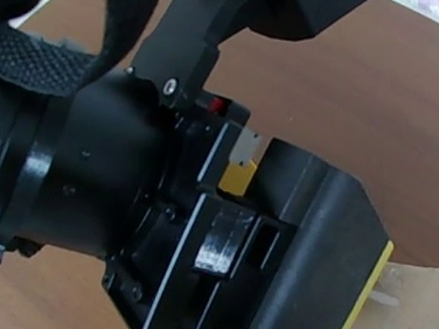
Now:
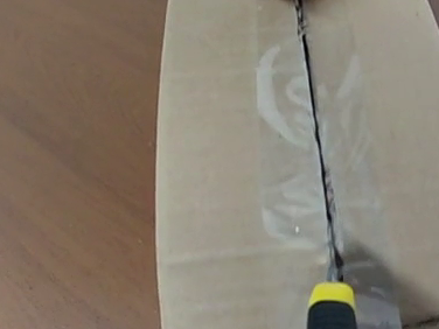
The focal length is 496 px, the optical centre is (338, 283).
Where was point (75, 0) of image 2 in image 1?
hidden
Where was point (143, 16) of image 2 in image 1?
hidden
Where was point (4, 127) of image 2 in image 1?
out of view
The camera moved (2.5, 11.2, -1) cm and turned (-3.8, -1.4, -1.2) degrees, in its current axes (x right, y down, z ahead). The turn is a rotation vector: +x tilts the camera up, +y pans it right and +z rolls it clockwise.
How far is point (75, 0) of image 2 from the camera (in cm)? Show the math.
In image 1: hidden, so can't triangulate
Depth ≈ 39.7 cm
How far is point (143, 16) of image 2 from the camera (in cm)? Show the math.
In image 1: hidden, so can't triangulate
Depth ≈ 39.4 cm
